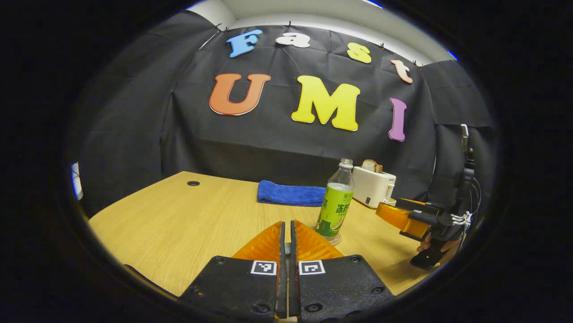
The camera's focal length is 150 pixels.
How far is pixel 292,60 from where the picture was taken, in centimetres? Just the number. 62.2
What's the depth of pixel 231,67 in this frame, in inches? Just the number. 24.3
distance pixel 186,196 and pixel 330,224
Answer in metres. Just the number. 0.416
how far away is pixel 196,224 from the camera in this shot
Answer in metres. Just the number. 0.244
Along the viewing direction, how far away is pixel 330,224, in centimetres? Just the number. 25.7
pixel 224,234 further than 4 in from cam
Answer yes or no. yes
